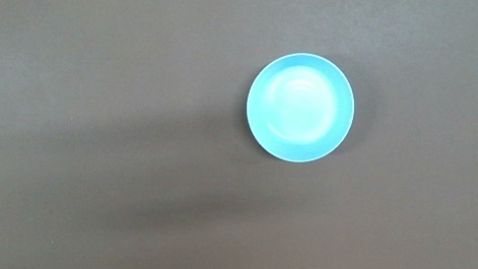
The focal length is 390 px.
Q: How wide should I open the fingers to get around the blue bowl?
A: Best guess: 0.123 m.
